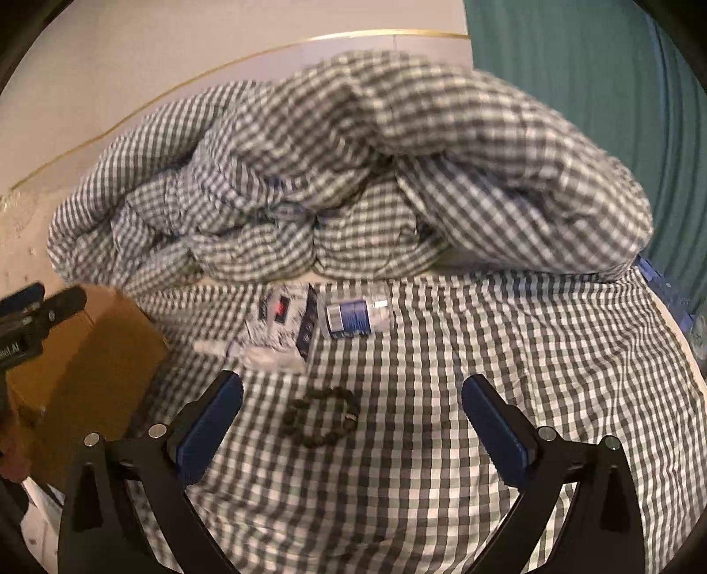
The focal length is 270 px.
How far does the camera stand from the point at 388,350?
323mm

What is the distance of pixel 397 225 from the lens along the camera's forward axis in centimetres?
35.6

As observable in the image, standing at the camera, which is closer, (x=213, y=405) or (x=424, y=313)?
(x=213, y=405)

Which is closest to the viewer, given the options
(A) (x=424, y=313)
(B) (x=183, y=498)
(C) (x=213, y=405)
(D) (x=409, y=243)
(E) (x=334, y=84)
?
(B) (x=183, y=498)

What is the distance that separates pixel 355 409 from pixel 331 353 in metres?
0.084

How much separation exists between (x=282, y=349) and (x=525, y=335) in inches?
11.71

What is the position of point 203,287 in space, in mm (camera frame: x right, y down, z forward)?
(-284, -17, 461)

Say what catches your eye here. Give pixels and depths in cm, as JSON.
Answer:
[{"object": "checked sheet", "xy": [507, 353], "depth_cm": 27.8}, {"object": "small bottle", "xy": [355, 315], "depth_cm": 31.8}, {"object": "thin white tube", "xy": [212, 347], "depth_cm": 34.9}, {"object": "bunched duvet", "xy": [353, 176], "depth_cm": 35.3}, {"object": "crumpled packet", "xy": [283, 322], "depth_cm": 31.1}]

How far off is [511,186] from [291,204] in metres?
0.295

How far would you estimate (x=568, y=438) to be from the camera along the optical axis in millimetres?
189

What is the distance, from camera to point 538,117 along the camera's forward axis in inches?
6.26

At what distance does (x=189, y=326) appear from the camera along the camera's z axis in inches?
15.78

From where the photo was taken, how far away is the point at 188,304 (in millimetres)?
452

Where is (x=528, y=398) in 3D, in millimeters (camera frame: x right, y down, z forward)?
(181, 105, 226)

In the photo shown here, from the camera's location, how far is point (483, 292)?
0.348 m

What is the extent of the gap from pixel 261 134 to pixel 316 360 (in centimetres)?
31.1

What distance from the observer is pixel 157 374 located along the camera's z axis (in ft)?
1.061

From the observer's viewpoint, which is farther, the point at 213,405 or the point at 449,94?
the point at 449,94
